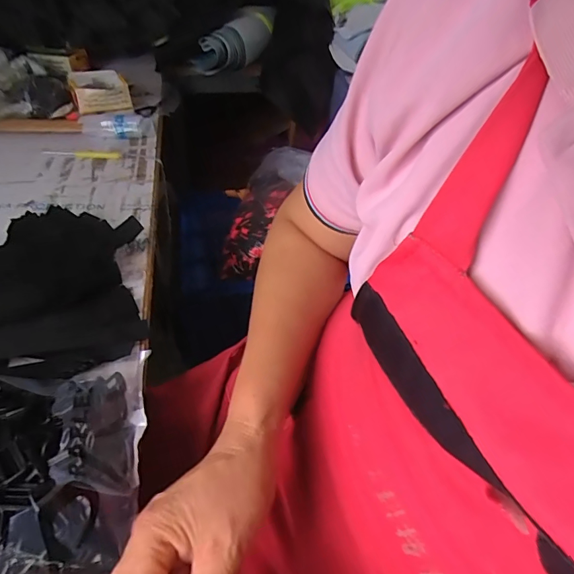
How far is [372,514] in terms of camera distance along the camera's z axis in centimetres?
26.8

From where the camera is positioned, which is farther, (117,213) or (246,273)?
(246,273)

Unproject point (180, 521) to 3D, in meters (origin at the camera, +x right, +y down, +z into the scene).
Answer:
(-0.058, 0.129, 0.238)

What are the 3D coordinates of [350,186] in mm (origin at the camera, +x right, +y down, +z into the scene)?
(44, -70, 296)

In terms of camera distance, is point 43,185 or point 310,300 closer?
point 310,300

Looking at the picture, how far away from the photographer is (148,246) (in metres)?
0.559

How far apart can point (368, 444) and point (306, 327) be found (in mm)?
105

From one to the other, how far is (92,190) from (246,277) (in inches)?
10.87

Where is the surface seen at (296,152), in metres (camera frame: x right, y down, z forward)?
(0.018, -0.262, 0.830)

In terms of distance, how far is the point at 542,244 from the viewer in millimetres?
182

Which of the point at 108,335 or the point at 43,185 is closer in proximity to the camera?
the point at 108,335

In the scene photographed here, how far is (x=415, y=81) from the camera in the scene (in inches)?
8.41

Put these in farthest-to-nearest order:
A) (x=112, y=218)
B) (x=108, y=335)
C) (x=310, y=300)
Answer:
1. (x=112, y=218)
2. (x=108, y=335)
3. (x=310, y=300)

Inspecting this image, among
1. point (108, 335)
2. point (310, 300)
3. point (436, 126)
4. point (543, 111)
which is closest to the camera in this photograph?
point (543, 111)

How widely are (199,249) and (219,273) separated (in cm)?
9.2

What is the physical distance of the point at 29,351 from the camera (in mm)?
421

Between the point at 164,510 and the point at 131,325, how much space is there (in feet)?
0.829

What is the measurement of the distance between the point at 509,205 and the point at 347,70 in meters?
0.991

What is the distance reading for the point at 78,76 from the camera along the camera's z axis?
834 millimetres

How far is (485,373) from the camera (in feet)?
0.637

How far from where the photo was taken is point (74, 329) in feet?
1.439

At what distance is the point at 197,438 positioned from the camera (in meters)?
0.407

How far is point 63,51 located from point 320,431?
3.219ft
